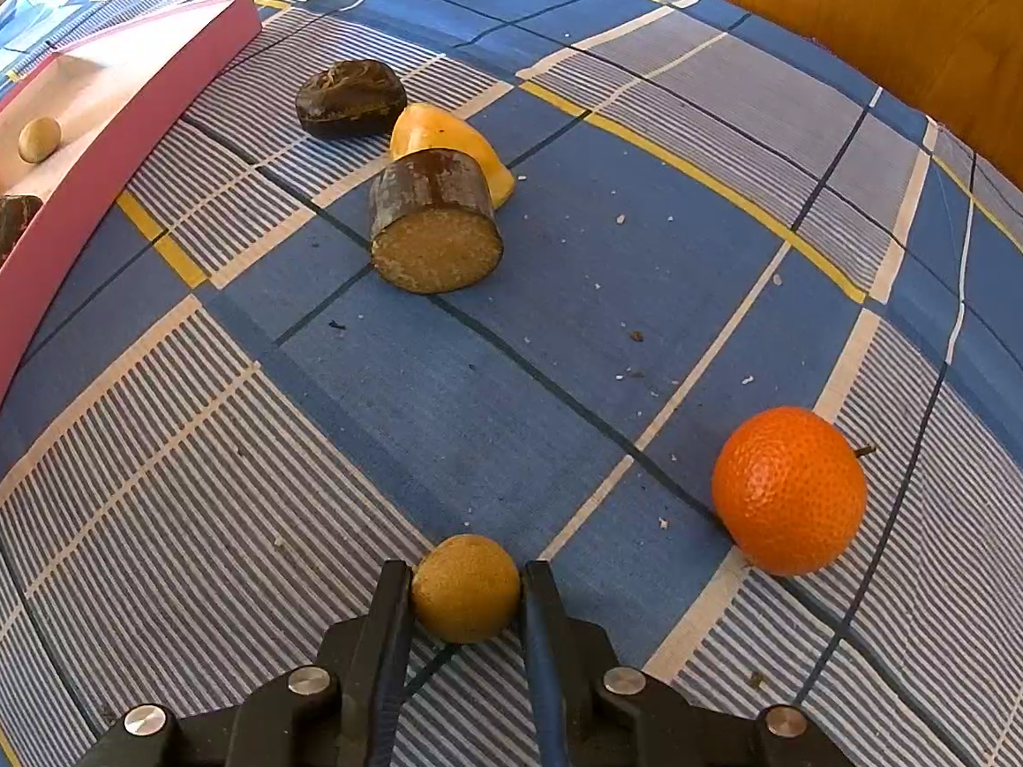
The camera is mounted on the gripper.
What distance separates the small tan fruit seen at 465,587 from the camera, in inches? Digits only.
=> 4.2
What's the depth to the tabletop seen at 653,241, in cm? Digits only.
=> 16.3
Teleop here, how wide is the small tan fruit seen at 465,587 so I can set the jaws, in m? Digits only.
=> 0.024
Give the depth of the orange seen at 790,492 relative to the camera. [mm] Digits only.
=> 99
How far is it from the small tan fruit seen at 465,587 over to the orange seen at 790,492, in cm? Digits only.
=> 7.1
